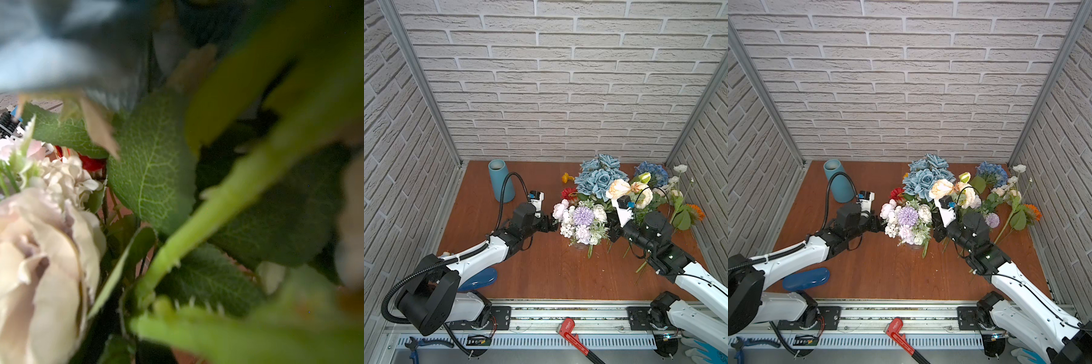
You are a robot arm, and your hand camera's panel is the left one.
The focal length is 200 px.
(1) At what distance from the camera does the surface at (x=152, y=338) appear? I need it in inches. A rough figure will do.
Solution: That's 3 inches.
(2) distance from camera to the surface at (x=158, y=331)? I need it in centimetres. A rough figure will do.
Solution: Its depth is about 7 centimetres.
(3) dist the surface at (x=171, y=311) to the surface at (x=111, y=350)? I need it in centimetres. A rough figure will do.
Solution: Roughly 2 centimetres.
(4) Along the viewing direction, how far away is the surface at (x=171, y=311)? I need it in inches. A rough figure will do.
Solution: Close to 3 inches.
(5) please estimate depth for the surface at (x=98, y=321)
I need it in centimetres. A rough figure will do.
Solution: 7 centimetres, roughly.
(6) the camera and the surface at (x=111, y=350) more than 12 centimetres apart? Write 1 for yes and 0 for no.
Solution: 0
